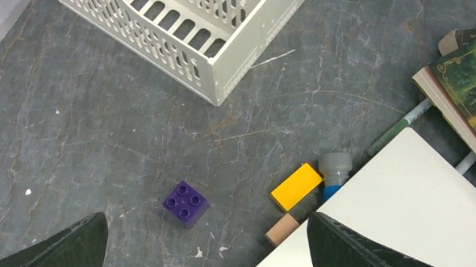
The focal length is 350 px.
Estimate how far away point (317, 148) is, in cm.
37.6
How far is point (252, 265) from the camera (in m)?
0.352
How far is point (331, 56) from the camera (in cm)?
40.0
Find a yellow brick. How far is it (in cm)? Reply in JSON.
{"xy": [304, 179], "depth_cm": 35.5}
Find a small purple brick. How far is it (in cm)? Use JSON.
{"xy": [185, 203], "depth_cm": 33.4}
